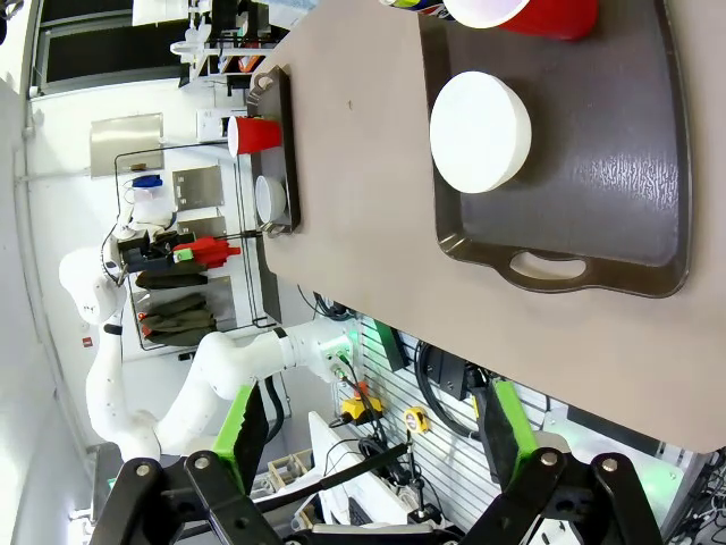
Can you tell how much farther the camera is from the point at 75,485 than from the bowl at 482,130?
Approx. 291.3cm
Depth reading at the point at 441,430?
Approx. 83.5cm
How far is the point at 283,68 from where the picture was taken?
Approx. 83.3cm
i need the depth for the point at 69,78
Approx. 284.0cm
What's the distance between the bowl at 482,130 and the point at 441,430?
Approx. 67.6cm
What distance separates the point at 572,134 from the camera?
Approx. 31.3cm
For the log: distance between the point at 283,68 and the point at 69,78?
Approx. 363.5cm
Less than 20cm from the camera: is that where the point at 501,362 is?
No
